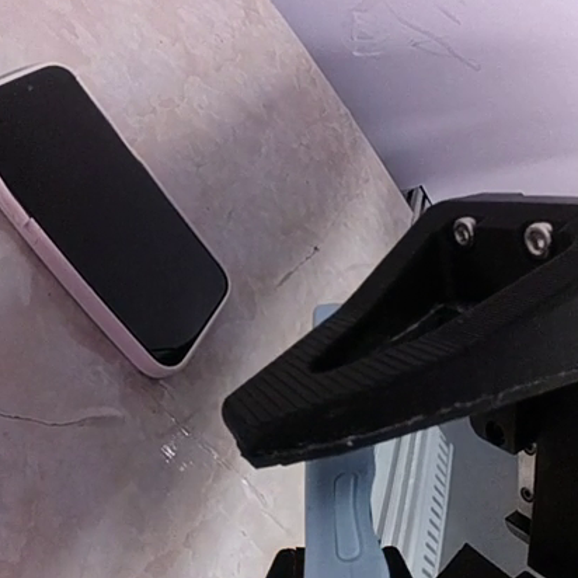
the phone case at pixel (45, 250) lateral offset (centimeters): 11.1 to the left
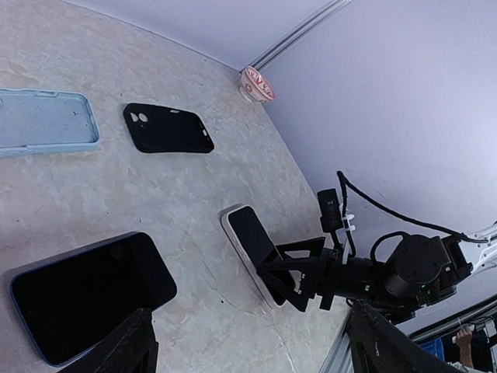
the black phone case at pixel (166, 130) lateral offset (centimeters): 11.4 to the left
